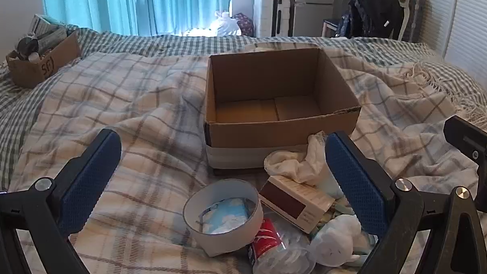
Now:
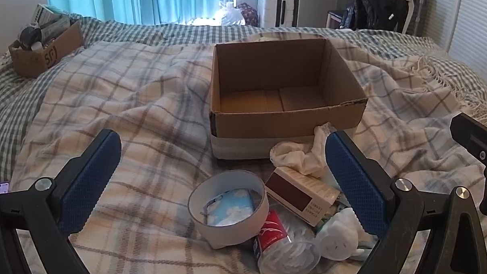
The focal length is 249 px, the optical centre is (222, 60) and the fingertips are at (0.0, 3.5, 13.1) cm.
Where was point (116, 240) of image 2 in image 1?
[112, 247]
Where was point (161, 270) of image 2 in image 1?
out of view
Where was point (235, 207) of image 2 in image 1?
[230, 215]
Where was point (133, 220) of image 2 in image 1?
[129, 228]
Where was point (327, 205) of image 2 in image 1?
[321, 212]
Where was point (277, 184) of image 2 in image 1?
[271, 192]
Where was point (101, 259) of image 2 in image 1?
[98, 266]
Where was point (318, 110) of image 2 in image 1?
[312, 119]
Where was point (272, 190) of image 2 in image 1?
[266, 198]
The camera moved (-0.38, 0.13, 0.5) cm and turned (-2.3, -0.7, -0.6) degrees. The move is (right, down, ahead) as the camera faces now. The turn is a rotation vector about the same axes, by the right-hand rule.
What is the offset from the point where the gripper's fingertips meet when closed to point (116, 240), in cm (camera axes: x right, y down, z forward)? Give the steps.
Same point in image 1: (112, 247)
Lens distortion: too large to triangulate
Depth ~ 16.3 cm
Right of the camera ~ -9.4 cm
Down from the camera ~ 15.9 cm
From the fingertips = (right, down, depth) - fingertips = (-9.4, 15.9, 16.3) - (0.0, 3.5, 13.1) = (-9.4, 12.4, 3.2) cm
Between the fingers? no
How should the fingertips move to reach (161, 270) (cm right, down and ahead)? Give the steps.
Same point in image 1: out of view, so can't triangulate
Depth ~ 14.7 cm
Right of the camera ~ -5.1 cm
Down from the camera ~ 17.4 cm
From the fingertips = (right, down, depth) - fingertips = (-5.1, 17.4, 14.7) - (0.0, 3.5, 13.1) = (-5.1, 13.9, 1.6) cm
Between the fingers? no
